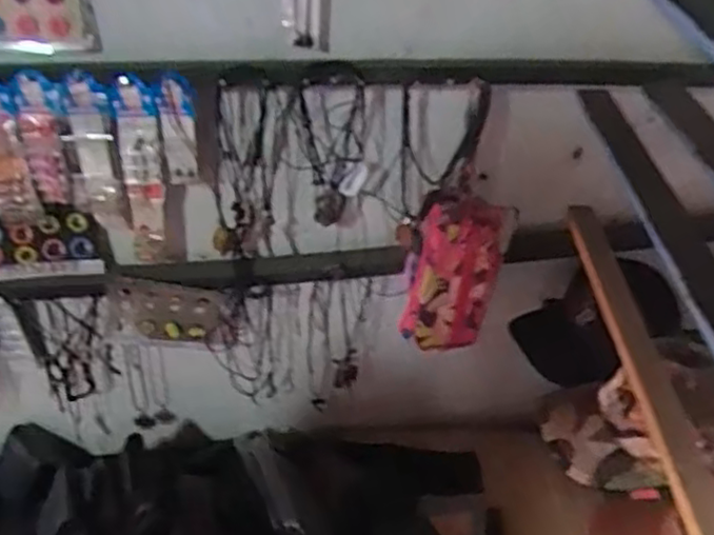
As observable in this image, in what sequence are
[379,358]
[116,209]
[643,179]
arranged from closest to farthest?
[116,209] < [643,179] < [379,358]

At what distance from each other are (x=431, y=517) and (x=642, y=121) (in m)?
0.604

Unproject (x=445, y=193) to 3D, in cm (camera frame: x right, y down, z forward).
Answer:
(10.7, -8.9, 87.6)

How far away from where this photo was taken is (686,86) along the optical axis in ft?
2.934

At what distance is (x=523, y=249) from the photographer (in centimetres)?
101.9

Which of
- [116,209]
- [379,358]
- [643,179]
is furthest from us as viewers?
[379,358]

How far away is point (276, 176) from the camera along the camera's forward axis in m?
0.887

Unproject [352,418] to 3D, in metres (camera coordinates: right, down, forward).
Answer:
(-0.008, 0.256, 1.234)

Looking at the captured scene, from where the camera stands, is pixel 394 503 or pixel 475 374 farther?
pixel 475 374

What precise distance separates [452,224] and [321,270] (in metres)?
0.189

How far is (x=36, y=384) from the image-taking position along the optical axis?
1.024 m

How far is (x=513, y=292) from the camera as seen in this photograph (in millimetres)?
1066

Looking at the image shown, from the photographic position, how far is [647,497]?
822mm

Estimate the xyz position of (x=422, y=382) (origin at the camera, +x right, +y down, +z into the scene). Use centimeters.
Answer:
(10.7, 18.8, 118.8)

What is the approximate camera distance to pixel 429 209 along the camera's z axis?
2.910 feet

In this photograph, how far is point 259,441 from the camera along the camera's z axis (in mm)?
1079

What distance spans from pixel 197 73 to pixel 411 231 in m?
0.319

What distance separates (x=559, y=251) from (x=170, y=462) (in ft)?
1.999

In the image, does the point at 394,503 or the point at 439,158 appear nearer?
the point at 439,158

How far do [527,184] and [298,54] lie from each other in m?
0.349

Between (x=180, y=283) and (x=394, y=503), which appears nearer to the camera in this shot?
(x=180, y=283)

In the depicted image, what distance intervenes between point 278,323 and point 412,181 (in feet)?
1.025

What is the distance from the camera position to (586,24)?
1.020 m
